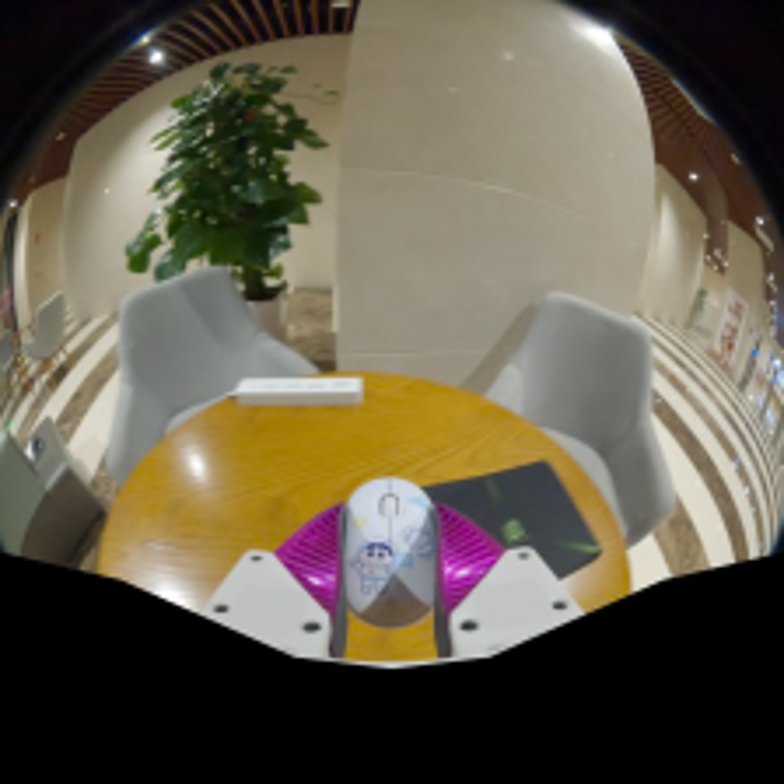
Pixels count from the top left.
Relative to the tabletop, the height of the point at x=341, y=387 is three centimetres.
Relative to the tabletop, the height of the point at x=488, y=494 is zero centimetres.
